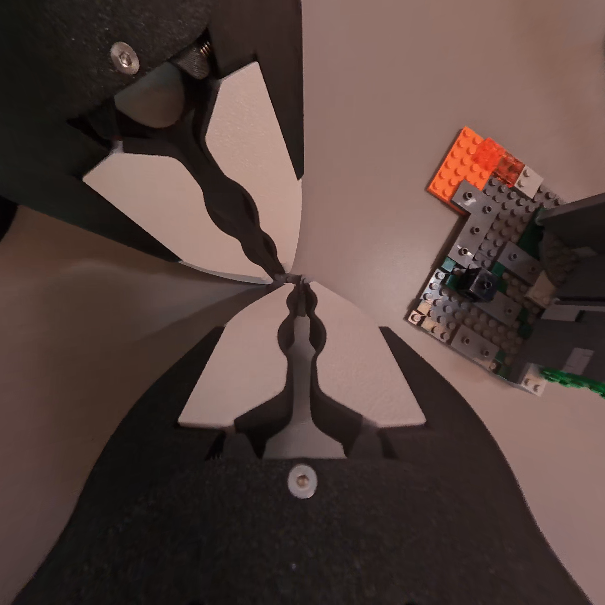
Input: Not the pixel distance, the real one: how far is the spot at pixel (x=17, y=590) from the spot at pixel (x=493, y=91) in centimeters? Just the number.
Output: 42.3
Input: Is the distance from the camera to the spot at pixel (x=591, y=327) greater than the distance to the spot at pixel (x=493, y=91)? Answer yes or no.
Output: no
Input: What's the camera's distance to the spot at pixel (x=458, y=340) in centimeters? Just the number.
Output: 16.6
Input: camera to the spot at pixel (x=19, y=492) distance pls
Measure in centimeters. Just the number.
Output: 14.4
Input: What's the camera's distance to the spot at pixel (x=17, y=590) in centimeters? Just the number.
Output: 14.5
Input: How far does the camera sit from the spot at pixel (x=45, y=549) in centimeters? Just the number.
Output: 14.6
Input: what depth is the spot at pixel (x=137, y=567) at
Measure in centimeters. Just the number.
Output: 4.0
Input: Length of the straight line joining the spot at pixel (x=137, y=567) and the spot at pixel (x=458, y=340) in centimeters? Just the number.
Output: 18.0
